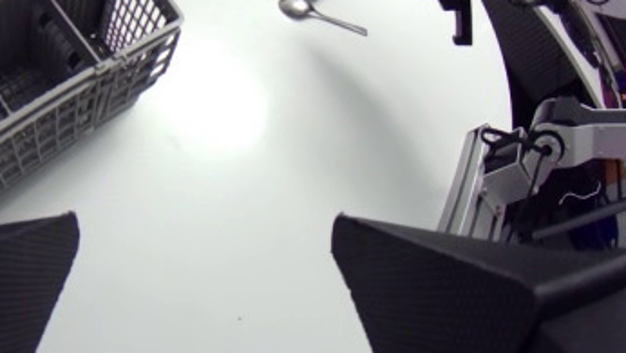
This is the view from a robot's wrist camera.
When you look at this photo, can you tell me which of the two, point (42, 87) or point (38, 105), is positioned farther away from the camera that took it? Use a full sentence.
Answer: Comparing point (42, 87) with point (38, 105), the object at greater depth is point (42, 87).
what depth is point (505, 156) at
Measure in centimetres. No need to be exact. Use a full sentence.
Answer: Relative to the camera, point (505, 156) sits at a depth of 48 cm.
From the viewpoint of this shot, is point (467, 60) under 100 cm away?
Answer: Yes.
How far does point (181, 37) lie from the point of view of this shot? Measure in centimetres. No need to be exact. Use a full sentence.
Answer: Point (181, 37) sits 35 cm from the camera.
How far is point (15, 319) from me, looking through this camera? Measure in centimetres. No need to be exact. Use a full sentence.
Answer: The depth at point (15, 319) is 6 cm.
